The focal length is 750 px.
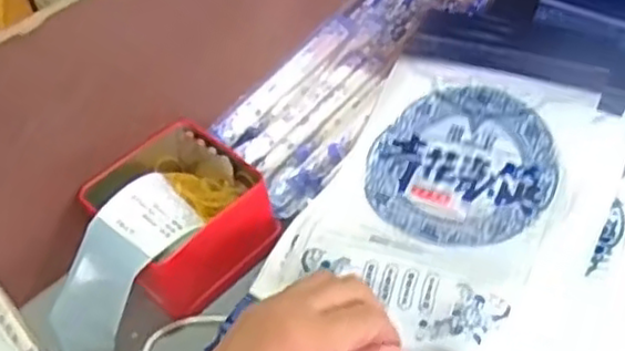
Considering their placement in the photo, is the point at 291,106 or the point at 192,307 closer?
the point at 192,307

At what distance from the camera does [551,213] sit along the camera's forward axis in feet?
1.531

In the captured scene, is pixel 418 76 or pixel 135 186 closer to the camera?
pixel 135 186

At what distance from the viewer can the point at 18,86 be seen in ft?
1.457

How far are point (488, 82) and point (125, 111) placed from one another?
252 millimetres

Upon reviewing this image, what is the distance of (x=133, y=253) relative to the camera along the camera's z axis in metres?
0.459

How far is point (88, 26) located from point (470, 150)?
259mm

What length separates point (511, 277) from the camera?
1.443ft

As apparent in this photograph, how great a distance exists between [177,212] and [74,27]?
13.0 cm

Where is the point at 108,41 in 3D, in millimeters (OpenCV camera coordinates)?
(-127, -84, 471)

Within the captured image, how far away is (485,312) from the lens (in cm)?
41.0

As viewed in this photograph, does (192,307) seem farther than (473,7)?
No

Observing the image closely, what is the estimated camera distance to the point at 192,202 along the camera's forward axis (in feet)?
1.647

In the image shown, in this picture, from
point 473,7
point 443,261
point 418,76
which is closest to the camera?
point 443,261

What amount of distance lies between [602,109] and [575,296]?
13.7 cm

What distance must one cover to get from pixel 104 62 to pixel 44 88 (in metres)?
0.040

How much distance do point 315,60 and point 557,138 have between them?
20.3 centimetres

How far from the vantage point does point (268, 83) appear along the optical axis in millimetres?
584

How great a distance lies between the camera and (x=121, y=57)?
0.484 meters

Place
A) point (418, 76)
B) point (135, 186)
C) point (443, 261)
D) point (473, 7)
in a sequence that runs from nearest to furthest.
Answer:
point (443, 261)
point (135, 186)
point (418, 76)
point (473, 7)

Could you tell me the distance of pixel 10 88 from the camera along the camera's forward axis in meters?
0.441

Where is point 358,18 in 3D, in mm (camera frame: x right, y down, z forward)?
(38, -129, 610)

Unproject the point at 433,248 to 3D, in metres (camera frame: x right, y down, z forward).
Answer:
(0.074, 0.045, 0.459)
